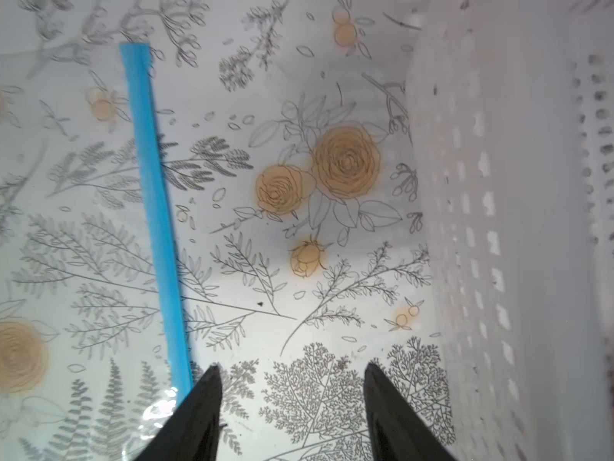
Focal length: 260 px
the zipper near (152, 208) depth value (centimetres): 13.9
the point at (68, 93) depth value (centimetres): 13.3
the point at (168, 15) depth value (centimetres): 13.8
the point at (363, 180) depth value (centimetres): 15.2
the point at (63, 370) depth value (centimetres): 13.8
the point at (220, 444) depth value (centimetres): 14.9
